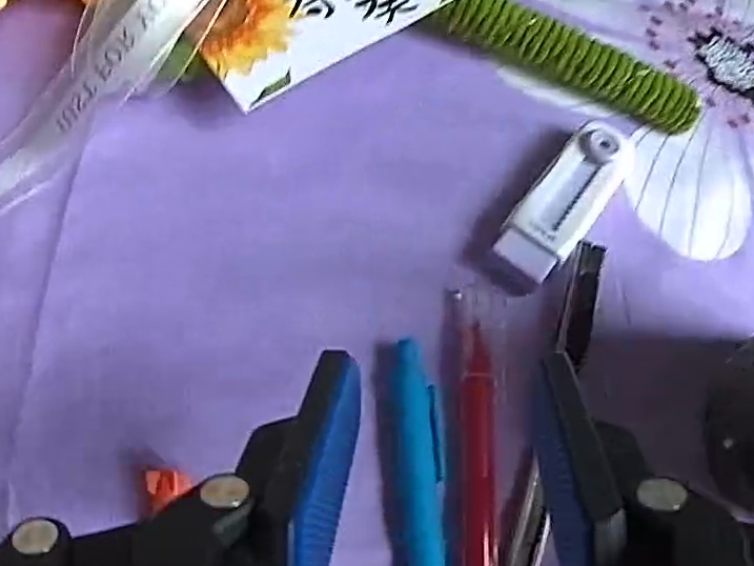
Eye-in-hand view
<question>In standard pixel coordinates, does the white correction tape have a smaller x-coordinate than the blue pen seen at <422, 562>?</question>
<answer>no</answer>
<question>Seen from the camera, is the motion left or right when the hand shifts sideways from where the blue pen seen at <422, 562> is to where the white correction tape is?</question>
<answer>right</answer>
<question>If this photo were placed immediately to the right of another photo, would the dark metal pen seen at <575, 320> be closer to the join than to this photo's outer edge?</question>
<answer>no</answer>
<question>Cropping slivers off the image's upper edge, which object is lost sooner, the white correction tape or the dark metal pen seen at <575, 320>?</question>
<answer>the white correction tape</answer>
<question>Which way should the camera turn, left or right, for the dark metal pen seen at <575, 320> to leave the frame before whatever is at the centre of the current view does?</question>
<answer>left</answer>
